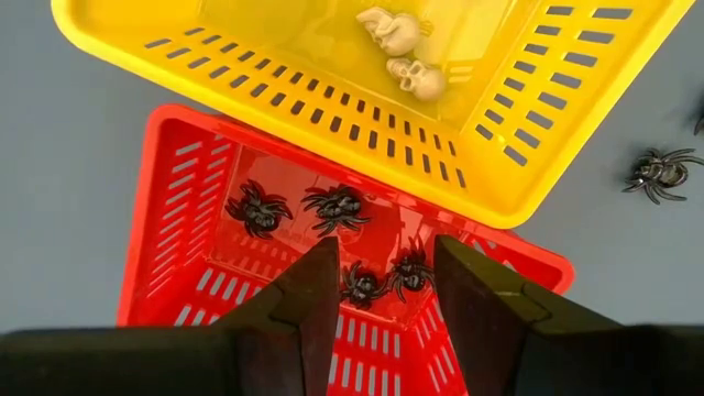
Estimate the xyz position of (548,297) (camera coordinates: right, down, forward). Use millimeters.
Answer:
(37, 19, 67)

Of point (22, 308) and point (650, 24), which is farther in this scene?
point (22, 308)

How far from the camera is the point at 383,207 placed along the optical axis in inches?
7.12

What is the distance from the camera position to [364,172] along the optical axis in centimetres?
11.3

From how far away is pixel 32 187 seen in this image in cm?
18.9

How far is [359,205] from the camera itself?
179mm

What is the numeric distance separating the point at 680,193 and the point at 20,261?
1.174ft

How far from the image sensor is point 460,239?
0.185m

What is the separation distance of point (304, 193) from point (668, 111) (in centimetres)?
16.7

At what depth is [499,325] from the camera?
0.067m

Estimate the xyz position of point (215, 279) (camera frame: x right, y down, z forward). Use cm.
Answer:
(-7.2, 4.4, 19.2)

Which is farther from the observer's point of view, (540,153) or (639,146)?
(639,146)

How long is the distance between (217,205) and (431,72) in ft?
0.388

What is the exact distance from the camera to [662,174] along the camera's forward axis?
6.45 inches

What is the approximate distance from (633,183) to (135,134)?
0.787 ft

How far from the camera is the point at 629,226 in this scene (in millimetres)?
179

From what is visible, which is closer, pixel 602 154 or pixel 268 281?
pixel 602 154

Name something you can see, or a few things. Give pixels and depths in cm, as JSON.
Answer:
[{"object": "black spider", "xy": [659, 173], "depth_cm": 16.4}]
